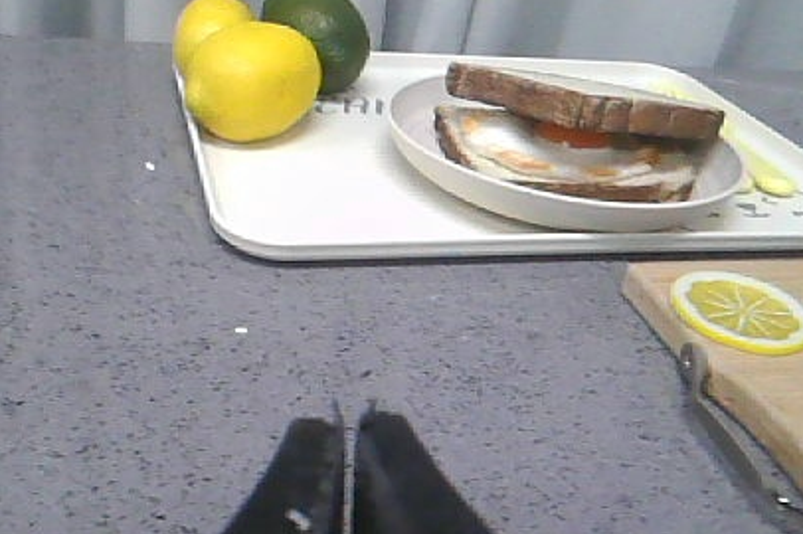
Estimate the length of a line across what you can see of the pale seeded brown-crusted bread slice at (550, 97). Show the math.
True span ≈ 15.0 cm
Edges: (445, 79), (719, 128)
Span in pixels = √((719 − 445)² + (128 − 79)²) = 278 px
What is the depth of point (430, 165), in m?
0.492
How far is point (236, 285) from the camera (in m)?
0.416
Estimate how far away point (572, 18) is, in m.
0.790
